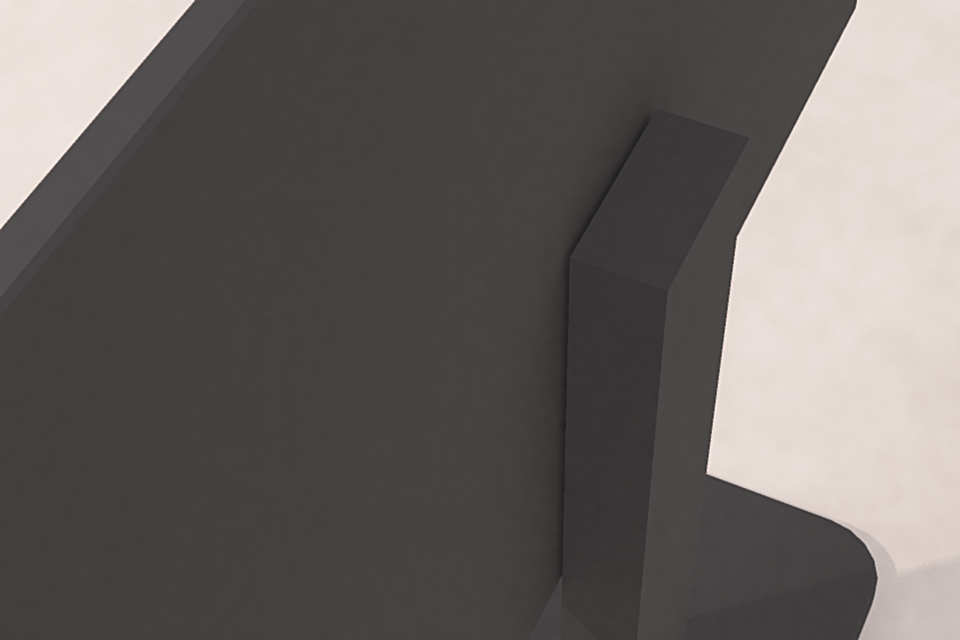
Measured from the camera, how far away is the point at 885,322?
783 millimetres

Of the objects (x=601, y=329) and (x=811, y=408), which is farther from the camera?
(x=811, y=408)

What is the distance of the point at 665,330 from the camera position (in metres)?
0.445

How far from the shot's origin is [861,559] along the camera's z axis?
698mm

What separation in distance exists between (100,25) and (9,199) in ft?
0.391

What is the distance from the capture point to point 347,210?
305mm

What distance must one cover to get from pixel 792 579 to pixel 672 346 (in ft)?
0.854

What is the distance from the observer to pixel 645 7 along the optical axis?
0.434 m

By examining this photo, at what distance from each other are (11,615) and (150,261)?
0.050m

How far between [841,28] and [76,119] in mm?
369

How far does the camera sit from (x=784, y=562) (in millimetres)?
698

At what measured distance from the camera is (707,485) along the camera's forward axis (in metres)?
0.721

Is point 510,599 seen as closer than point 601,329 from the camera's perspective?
No

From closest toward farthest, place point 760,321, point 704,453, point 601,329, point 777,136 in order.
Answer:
point 601,329 < point 704,453 < point 777,136 < point 760,321

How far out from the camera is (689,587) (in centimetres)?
62.6

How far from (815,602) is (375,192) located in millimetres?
419

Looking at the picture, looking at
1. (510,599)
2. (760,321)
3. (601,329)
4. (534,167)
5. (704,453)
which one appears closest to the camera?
(534,167)

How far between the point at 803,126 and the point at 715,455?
0.193 meters

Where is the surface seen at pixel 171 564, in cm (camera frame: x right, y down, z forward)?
(-4.8, 3.8, 28.6)

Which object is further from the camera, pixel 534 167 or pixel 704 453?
pixel 704 453

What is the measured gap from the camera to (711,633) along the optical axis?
0.680 meters

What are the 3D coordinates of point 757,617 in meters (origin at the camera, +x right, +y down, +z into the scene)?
(0.103, 0.110, 0.683)

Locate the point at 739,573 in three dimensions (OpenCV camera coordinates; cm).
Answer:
(9.8, 9.5, 69.5)
